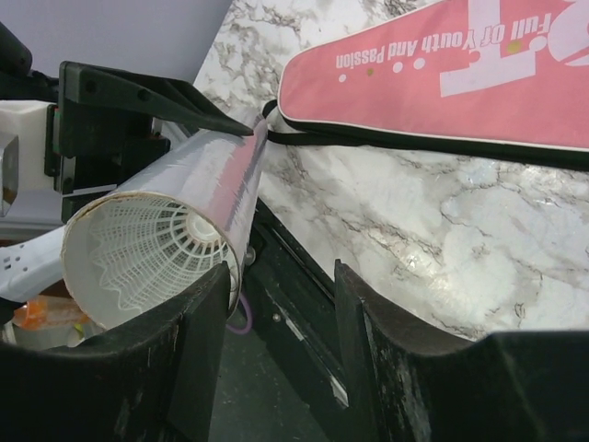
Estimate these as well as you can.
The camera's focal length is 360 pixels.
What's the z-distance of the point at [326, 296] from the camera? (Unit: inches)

I'd say 18.1 inches.

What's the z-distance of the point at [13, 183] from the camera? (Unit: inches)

I'd say 8.7 inches.

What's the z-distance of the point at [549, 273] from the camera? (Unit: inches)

I'd say 12.3 inches.

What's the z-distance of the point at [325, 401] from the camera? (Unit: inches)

I'd say 17.5 inches.

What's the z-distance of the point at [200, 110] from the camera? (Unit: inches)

I'd say 10.6 inches.

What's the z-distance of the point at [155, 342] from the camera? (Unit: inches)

I'd say 2.9 inches.

